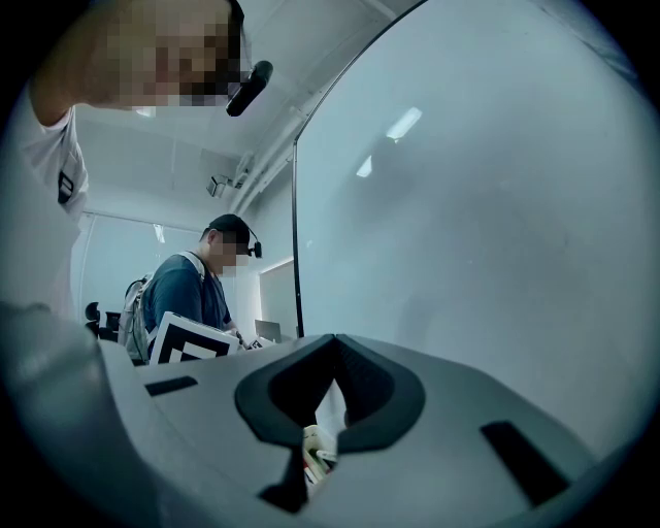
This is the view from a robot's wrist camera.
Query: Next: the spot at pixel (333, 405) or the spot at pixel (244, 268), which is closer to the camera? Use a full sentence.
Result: Looking at the spot at pixel (333, 405) and the spot at pixel (244, 268), the camera sits closer to the spot at pixel (333, 405).
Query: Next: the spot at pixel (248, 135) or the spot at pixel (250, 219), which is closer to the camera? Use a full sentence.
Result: Looking at the spot at pixel (248, 135) and the spot at pixel (250, 219), the camera sits closer to the spot at pixel (248, 135).
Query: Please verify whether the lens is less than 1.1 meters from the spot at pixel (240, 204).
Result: No.
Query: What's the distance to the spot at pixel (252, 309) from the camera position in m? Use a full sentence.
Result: The z-distance from the camera to the spot at pixel (252, 309) is 2.43 meters.
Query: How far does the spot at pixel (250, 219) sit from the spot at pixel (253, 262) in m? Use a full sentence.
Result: The 3D distance between the spot at pixel (253, 262) and the spot at pixel (250, 219) comes to 0.80 meters.
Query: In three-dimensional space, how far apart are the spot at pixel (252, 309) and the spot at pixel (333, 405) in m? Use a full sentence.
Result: In the real scene, the spot at pixel (252, 309) and the spot at pixel (333, 405) are separated by 2.69 meters, point to point.
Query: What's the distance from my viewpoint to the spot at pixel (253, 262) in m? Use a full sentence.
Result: Along the camera's viewing axis, the spot at pixel (253, 262) is 2.59 meters out.
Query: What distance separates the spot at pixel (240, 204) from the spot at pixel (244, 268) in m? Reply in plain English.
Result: Straight-line distance, the spot at pixel (240, 204) to the spot at pixel (244, 268): 1.09 meters.
